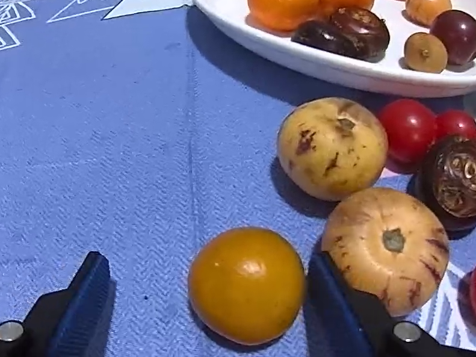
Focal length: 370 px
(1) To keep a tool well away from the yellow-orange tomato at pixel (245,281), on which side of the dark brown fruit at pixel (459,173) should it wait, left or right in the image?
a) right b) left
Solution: a
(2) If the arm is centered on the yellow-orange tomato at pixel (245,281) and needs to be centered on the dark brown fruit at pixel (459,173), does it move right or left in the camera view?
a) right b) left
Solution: a
